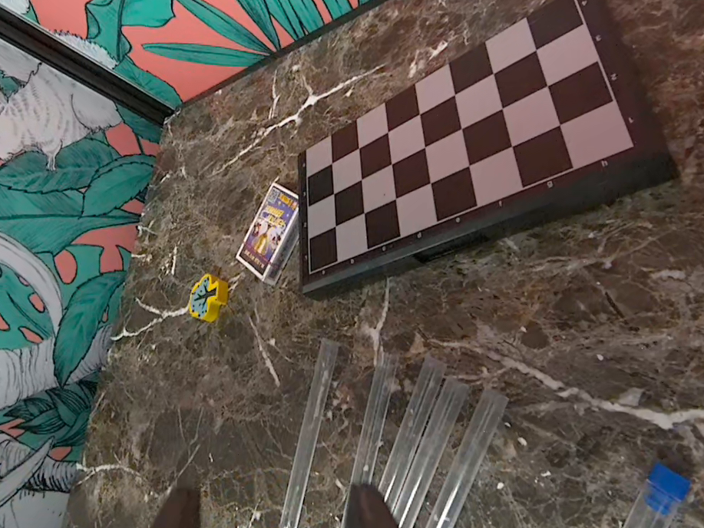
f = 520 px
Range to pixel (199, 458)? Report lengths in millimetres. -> Approximately 534 millimetres.
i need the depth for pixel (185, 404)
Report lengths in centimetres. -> Depth: 57 centimetres.
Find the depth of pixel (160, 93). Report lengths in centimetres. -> Close to 80 centimetres.
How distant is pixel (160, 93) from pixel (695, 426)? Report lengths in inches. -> Just about 31 inches.
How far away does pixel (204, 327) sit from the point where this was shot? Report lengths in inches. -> That's 23 inches.
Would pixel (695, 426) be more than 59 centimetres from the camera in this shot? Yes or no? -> no
